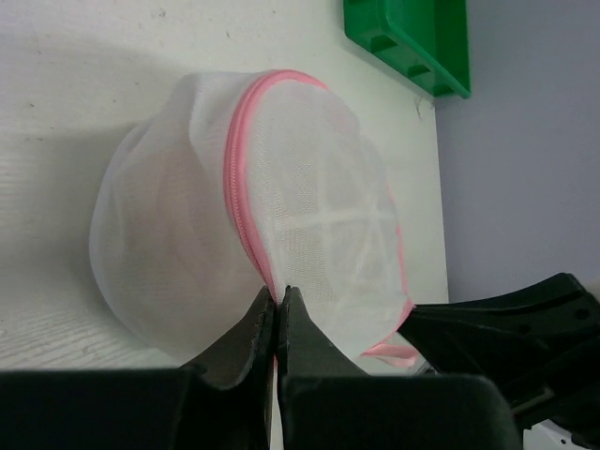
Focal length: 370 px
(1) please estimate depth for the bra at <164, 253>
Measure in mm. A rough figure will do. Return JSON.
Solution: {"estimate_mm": 170}
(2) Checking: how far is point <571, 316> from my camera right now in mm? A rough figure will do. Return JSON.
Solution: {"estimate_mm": 217}
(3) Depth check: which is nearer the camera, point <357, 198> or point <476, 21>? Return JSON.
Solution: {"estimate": "point <357, 198>"}
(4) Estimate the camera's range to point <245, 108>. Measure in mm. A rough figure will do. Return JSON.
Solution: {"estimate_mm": 140}
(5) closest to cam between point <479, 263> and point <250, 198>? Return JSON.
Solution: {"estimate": "point <250, 198>"}
